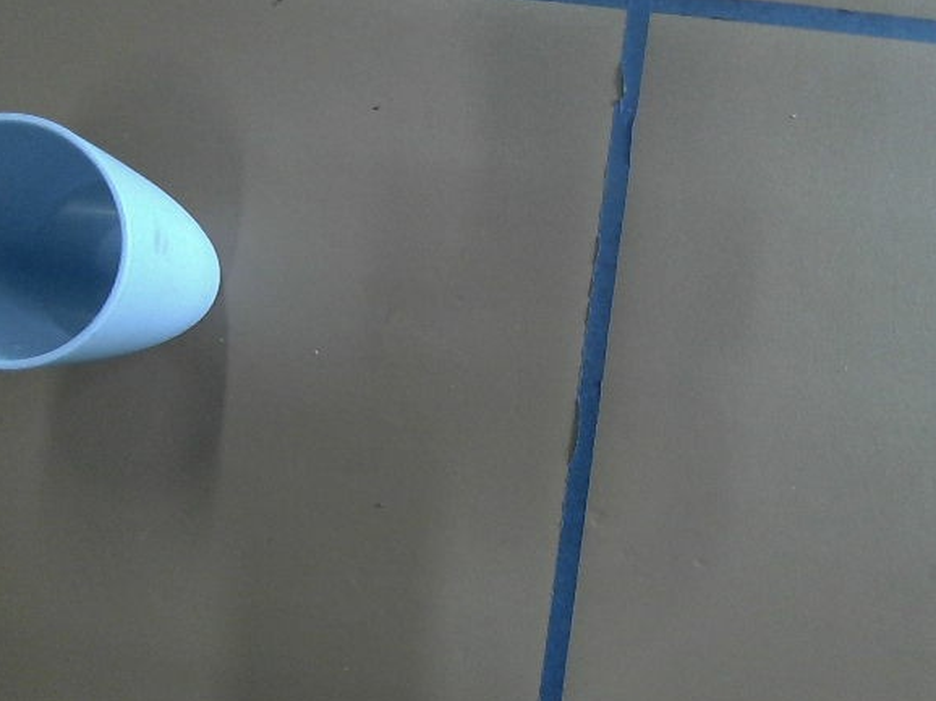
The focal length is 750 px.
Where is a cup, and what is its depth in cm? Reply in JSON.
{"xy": [89, 266], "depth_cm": 32.2}
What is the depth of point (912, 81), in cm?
32.5
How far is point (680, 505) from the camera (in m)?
0.330
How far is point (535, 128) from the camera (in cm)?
33.1
